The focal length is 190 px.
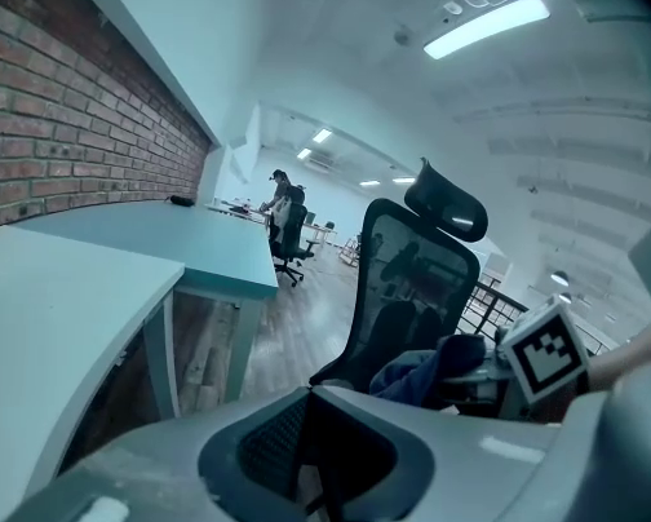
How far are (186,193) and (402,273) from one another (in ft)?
6.535

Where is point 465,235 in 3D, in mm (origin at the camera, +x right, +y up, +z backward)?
(476, 98, -606)

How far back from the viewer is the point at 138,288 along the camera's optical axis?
20.2 cm

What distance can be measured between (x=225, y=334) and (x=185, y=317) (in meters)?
0.339

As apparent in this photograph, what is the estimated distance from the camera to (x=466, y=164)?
294.3cm

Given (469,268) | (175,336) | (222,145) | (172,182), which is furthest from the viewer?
(222,145)

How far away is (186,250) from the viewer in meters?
0.421

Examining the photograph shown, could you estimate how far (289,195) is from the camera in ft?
7.153

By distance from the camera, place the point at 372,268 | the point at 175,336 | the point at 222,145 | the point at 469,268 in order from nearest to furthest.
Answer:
the point at 372,268 → the point at 469,268 → the point at 175,336 → the point at 222,145

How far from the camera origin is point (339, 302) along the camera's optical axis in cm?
256.7

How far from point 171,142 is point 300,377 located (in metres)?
1.826

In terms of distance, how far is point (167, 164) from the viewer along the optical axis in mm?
1086

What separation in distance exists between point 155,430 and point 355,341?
0.496 m

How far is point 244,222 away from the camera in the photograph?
3.901 feet

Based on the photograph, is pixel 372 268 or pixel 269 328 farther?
pixel 269 328

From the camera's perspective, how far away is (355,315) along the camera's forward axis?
48.7 cm

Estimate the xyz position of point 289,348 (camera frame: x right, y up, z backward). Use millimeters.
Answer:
(-258, -646, -1332)

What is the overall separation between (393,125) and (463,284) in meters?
2.726

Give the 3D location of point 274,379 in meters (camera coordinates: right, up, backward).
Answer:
(-0.295, -0.696, -0.992)

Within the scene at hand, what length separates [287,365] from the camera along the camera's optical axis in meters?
1.153

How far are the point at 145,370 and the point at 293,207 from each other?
2.017 m

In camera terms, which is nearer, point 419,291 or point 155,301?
point 155,301

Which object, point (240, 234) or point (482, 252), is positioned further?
point (482, 252)
